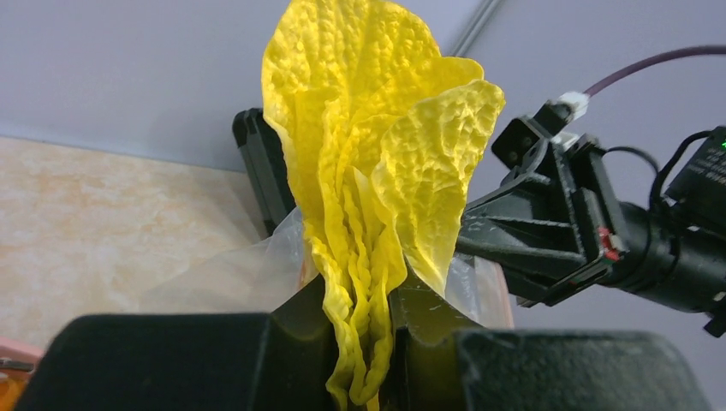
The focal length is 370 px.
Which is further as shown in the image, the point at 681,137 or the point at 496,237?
the point at 681,137

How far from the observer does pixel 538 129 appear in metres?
0.293

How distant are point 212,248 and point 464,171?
493 mm

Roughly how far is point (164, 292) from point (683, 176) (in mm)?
496

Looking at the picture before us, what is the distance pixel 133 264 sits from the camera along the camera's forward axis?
43.4 centimetres

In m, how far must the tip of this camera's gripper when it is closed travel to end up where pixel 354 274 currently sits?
0.050

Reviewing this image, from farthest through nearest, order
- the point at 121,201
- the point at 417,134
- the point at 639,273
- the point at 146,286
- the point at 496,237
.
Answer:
the point at 121,201 → the point at 146,286 → the point at 639,273 → the point at 496,237 → the point at 417,134

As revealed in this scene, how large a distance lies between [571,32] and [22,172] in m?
0.932

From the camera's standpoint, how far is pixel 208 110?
0.660 metres

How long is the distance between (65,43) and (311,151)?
56.6cm

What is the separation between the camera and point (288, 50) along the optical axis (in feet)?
0.371

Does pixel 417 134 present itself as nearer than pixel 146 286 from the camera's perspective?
Yes

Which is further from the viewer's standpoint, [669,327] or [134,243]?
[669,327]

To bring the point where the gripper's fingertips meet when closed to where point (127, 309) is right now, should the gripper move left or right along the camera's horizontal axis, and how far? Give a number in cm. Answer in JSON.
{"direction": "left", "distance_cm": 25.5}

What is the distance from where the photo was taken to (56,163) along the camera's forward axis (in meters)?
0.493

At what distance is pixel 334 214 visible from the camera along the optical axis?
4.11 inches

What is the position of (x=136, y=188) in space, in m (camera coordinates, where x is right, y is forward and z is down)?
(-0.342, 0.540, -0.025)

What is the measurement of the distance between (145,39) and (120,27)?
0.034 metres

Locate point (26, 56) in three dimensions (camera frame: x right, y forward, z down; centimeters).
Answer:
(-43.5, 46.6, -19.0)

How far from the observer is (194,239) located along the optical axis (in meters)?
0.524

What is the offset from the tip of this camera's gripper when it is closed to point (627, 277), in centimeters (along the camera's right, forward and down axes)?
(16.5, 8.4, 2.7)

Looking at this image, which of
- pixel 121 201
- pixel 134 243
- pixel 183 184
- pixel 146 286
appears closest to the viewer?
pixel 146 286

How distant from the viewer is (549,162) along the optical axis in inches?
9.57

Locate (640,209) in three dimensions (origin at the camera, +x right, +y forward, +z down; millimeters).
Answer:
(179, 240, 2)

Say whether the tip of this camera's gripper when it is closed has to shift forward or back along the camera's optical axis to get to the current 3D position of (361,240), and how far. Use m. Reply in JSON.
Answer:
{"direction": "back", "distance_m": 0.045}

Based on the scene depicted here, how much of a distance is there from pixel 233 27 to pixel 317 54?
571 millimetres

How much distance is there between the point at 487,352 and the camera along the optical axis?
0.032 meters
